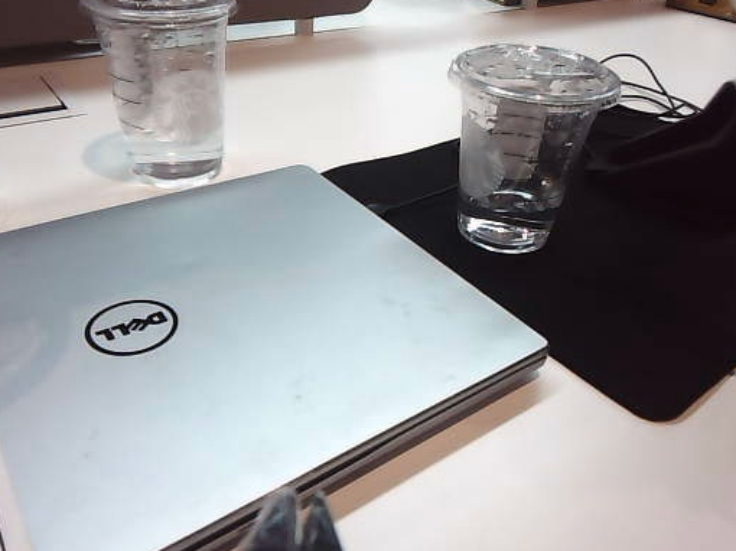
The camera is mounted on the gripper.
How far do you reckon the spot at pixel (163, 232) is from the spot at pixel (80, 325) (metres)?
Roughly 0.088 metres.
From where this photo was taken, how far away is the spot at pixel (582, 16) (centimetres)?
Roughly 100.9 centimetres.
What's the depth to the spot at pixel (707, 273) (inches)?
Roughly 16.2 inches.
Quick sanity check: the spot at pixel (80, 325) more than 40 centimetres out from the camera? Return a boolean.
False
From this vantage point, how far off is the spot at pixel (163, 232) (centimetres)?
Roughly 37.7 centimetres.
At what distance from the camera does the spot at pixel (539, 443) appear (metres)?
Roughly 0.292 metres.
